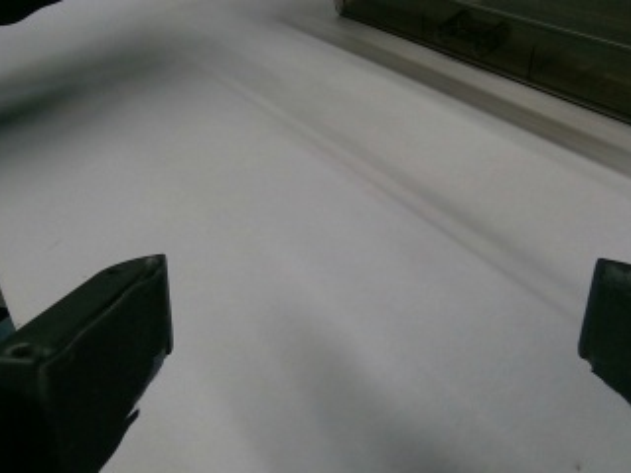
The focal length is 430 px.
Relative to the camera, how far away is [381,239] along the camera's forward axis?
18.4cm

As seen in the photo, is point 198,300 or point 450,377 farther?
point 198,300

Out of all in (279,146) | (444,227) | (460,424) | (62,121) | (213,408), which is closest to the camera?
(460,424)

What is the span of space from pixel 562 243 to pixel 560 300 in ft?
0.084

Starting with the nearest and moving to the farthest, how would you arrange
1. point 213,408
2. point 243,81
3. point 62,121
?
point 213,408, point 243,81, point 62,121

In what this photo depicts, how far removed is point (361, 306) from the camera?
168mm

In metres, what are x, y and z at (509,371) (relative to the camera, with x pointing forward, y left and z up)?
(0.140, -0.065, -0.045)

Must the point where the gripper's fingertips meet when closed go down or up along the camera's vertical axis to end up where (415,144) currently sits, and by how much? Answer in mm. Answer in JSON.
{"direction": "up", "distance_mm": 52}

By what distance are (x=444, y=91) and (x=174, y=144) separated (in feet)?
0.526

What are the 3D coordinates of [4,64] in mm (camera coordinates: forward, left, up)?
(400, 284, 158)

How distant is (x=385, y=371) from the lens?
151mm

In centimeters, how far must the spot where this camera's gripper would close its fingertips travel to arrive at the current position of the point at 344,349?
5.9

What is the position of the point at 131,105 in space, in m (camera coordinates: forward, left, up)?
(0.301, 0.128, 0.091)

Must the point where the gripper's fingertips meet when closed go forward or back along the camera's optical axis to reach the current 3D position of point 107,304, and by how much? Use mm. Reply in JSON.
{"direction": "back", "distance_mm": 46}

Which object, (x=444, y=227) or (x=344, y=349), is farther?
(x=444, y=227)

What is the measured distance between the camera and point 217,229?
0.211 metres

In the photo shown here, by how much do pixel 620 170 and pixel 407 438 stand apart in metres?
0.142

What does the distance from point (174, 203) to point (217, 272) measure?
0.187ft

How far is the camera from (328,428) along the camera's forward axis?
14.4 centimetres

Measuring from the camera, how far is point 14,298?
21.6 centimetres

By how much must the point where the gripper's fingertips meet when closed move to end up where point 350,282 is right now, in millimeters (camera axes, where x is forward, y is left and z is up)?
(63, -1, -12)

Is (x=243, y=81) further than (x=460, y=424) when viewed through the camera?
Yes

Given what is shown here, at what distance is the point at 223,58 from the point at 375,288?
0.732 ft

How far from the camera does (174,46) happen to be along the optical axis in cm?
34.0

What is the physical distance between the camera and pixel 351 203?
20.0cm

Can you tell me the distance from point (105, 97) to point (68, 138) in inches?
1.74

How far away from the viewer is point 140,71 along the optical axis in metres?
0.328
